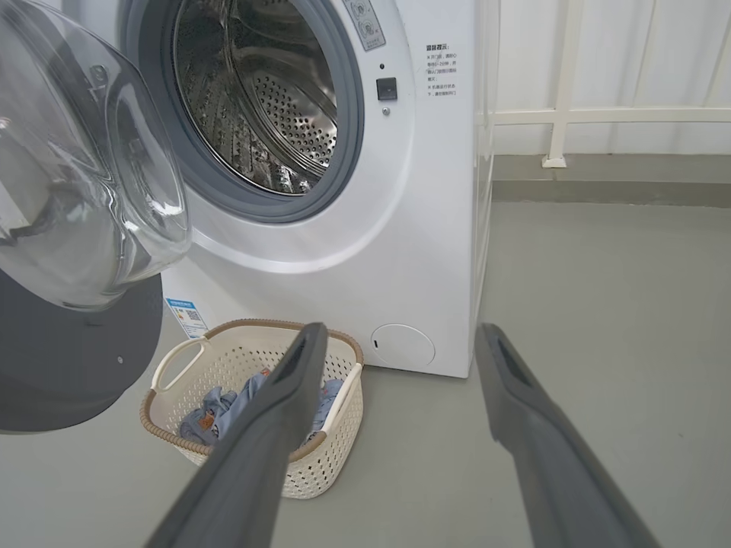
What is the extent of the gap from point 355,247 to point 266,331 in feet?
0.741

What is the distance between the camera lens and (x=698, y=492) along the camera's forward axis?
0.419 metres

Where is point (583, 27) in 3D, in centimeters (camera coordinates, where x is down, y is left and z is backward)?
(-67.5, -59.6, -97.4)

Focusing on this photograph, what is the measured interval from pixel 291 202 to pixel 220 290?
234mm

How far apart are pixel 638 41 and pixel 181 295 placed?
1.283 m

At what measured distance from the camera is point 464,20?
1.068ft

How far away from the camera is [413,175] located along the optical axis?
1.398 feet

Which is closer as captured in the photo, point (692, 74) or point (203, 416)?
point (203, 416)

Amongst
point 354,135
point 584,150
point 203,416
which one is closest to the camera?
point 354,135

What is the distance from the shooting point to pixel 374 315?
57.9 cm

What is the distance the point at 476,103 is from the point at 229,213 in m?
0.386

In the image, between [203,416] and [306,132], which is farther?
[306,132]

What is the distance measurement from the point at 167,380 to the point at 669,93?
54.21 inches

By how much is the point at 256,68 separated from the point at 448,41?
57.4 centimetres

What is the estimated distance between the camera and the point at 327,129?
2.614 feet

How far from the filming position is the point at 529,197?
113.0 cm

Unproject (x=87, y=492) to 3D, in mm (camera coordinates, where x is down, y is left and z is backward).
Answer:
(322, 410, -563)

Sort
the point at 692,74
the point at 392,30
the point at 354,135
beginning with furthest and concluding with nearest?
the point at 692,74 > the point at 354,135 > the point at 392,30

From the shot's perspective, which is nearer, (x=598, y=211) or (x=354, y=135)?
(x=354, y=135)

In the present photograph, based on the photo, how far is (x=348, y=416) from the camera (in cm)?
49.4

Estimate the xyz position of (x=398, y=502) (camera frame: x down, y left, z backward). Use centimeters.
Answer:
(29.1, -4.2, -47.8)

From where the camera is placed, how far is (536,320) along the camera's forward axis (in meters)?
0.715

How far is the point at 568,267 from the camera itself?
841 mm
